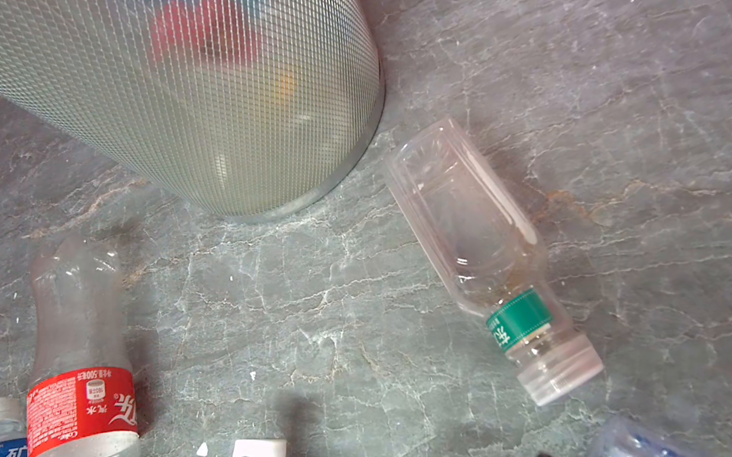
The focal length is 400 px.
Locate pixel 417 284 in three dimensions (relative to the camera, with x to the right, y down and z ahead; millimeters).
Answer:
(37, 37, 276)

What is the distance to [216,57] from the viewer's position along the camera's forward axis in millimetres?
217

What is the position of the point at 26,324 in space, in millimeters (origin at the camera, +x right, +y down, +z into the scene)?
(-331, 89, 403)

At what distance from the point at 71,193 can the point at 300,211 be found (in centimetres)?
29.5

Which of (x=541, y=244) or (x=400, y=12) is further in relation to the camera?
(x=400, y=12)

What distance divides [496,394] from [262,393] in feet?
0.535

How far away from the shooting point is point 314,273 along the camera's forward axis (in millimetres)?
309

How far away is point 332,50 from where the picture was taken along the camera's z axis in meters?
0.268

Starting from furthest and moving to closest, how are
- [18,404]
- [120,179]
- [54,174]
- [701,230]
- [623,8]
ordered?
[54,174] > [120,179] > [18,404] > [623,8] > [701,230]

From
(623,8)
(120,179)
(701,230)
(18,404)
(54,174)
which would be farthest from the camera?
(54,174)

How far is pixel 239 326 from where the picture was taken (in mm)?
314

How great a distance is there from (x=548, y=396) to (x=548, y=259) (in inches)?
3.58

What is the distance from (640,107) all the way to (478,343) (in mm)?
189

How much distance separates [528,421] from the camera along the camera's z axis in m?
0.220

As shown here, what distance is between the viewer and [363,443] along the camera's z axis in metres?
0.247

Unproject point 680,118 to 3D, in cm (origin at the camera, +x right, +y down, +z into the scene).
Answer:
(20.8, -6.7, 25.5)

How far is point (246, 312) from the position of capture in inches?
12.47

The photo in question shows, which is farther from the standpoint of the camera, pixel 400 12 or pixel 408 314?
pixel 400 12

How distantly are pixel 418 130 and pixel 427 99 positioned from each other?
2.8 cm

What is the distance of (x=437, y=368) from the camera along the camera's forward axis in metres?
0.249

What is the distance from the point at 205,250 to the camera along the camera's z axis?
1.173ft

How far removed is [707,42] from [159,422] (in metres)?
0.473

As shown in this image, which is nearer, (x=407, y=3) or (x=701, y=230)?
(x=701, y=230)
